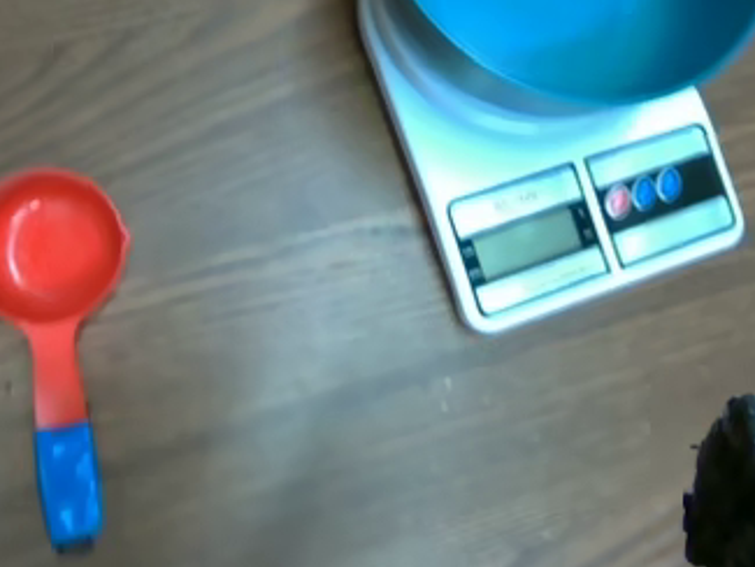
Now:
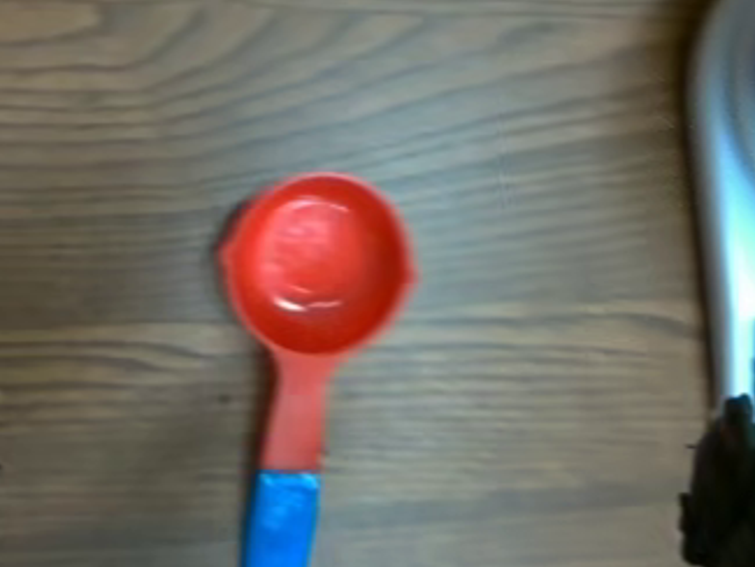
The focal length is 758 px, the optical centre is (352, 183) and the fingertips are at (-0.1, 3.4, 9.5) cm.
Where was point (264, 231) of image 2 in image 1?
out of view
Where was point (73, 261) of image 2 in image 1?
out of view
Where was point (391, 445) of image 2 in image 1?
[163, 390]
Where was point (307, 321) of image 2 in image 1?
[47, 297]
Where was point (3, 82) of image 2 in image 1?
out of view
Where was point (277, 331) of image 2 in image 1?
[23, 312]
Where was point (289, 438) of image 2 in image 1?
[49, 399]
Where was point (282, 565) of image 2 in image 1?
[77, 512]
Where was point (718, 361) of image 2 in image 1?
[440, 248]
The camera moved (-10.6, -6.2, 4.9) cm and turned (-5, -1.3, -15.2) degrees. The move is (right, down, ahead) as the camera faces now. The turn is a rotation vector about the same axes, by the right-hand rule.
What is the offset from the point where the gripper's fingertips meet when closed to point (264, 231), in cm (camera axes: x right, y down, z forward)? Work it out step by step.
In image 1: out of view, so can't triangulate
Depth ≈ 27.1 cm
Right of the camera = (x - centre x) × depth / focal length = (264 - 352) × 27.1 / 758 = -3.1 cm
Down from the camera = (y - centre y) × depth / focal length = (231 - 183) × 27.1 / 758 = 1.7 cm
From the fingertips = (right, down, depth) - fingertips = (-3.1, 1.7, 27.1) - (-0.1, 3.4, 9.5) = (-3.0, -1.7, 17.6) cm
Would the fingertips close on that exact spot? no
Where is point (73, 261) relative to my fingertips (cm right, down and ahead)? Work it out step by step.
In image 1: out of view, so can't triangulate
Depth ≈ 27.6 cm
Right of the camera = (x - centre x) × depth / focal length = (73 - 352) × 27.6 / 758 = -10.2 cm
Down from the camera = (y - centre y) × depth / focal length = (261 - 183) × 27.6 / 758 = 2.8 cm
From the fingertips = (right, down, depth) - fingertips = (-10.2, 2.8, 27.6) - (-0.1, 3.4, 9.5) = (-10.1, -0.6, 18.1) cm
Would the fingertips close on that exact spot? no
